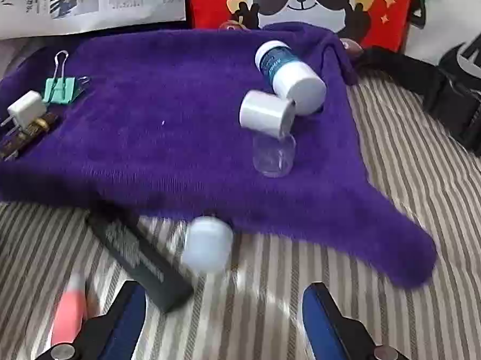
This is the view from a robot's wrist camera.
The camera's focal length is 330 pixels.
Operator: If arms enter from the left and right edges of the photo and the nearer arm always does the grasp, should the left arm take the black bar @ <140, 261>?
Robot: yes
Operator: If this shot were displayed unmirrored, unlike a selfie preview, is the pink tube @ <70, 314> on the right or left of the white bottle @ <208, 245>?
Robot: left
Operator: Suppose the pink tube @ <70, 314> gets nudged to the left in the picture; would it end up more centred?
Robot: no
